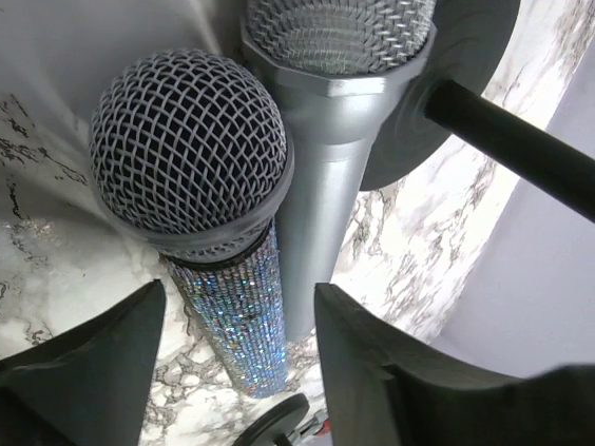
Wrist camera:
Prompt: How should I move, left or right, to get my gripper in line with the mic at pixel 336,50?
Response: right

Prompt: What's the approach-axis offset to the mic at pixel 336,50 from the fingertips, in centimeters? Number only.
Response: 0.9

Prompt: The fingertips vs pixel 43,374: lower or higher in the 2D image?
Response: higher

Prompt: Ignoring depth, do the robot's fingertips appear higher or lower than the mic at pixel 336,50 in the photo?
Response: lower

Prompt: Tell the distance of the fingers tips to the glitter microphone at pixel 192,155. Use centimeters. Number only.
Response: 7.4

